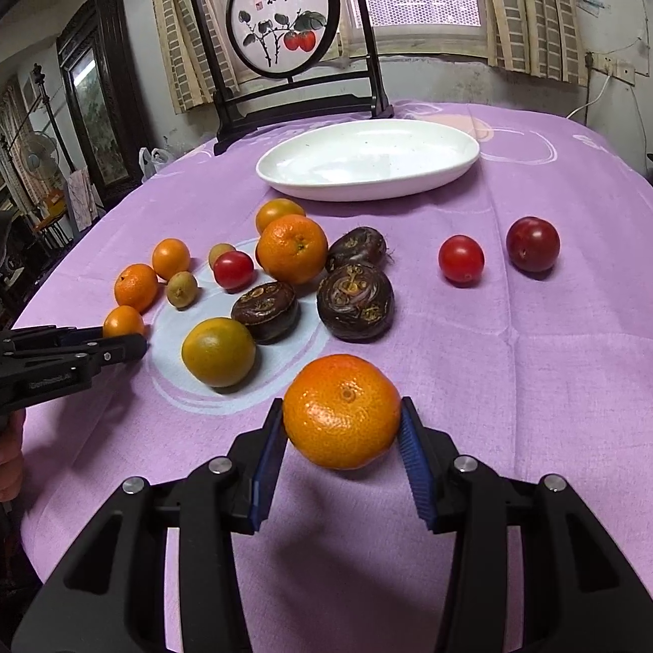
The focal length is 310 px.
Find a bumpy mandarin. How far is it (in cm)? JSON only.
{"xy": [342, 410], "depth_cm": 9.9}
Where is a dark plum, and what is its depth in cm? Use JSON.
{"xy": [533, 244], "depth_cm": 16.7}
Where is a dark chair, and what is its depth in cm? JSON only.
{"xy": [299, 108], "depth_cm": 50.2}
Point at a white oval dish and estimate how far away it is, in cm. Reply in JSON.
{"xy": [369, 158], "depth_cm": 34.4}
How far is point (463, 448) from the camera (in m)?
0.121
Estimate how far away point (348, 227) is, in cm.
25.0
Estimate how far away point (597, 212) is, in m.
0.211
